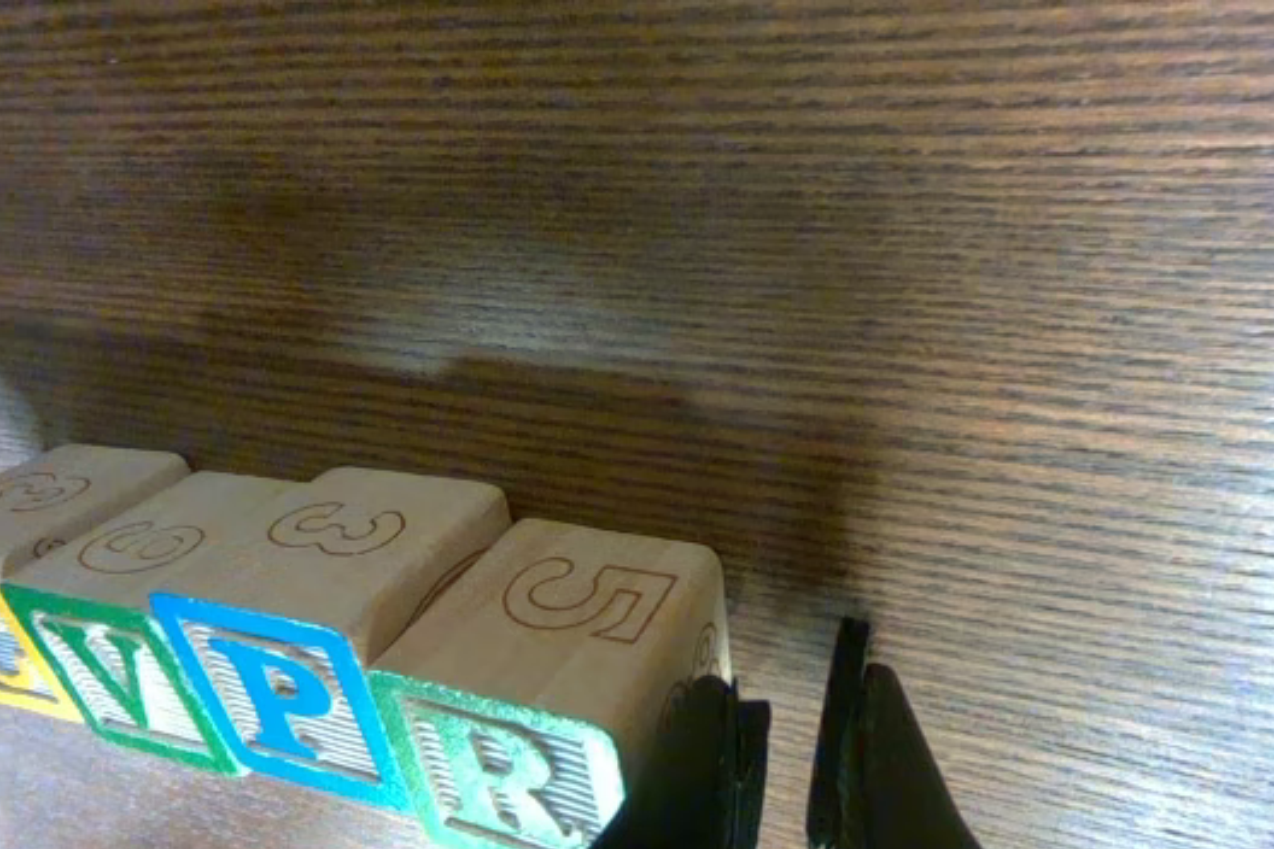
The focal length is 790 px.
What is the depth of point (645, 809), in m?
0.060
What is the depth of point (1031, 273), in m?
0.074
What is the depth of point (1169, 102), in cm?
6.4
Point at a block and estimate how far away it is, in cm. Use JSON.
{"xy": [532, 678], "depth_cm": 8.1}
